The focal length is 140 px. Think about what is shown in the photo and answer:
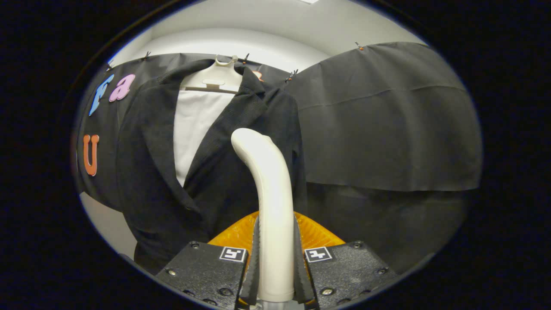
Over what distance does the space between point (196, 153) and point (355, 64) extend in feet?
2.25

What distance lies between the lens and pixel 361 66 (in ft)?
1.22

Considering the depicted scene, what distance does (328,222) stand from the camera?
0.50 metres

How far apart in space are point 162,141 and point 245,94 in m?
0.17

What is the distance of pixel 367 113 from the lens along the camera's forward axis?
382 mm

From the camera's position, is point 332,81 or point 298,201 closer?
point 298,201

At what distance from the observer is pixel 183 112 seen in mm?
181

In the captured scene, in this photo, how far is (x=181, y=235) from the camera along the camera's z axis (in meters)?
0.15

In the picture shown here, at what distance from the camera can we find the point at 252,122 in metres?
0.21

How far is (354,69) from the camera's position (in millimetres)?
405

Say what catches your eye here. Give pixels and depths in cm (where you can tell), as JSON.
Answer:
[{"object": "garment steamer", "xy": [269, 206]}, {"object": "white shirt", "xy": [194, 125], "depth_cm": 18.9}, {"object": "hanger", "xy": [214, 79]}, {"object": "dark jacket", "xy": [215, 172], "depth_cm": 18.9}]

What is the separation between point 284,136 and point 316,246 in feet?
0.69

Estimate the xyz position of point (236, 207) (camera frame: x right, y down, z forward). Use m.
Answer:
(-0.068, 0.090, 0.198)

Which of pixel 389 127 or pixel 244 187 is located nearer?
pixel 244 187

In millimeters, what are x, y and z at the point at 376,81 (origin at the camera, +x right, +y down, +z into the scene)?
(357, -320, 333)

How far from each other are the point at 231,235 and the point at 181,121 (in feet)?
0.69

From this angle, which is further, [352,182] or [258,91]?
[352,182]

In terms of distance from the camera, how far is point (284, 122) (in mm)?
253
